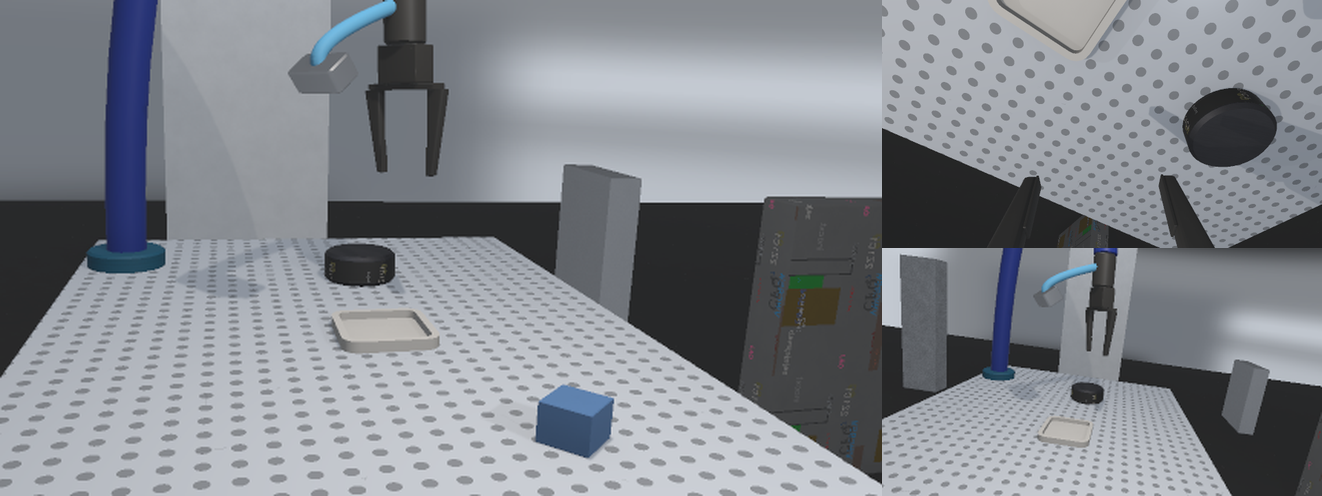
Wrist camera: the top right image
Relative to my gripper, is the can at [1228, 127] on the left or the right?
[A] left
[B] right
B
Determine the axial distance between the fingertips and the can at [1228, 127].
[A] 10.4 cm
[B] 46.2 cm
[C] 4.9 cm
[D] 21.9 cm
A
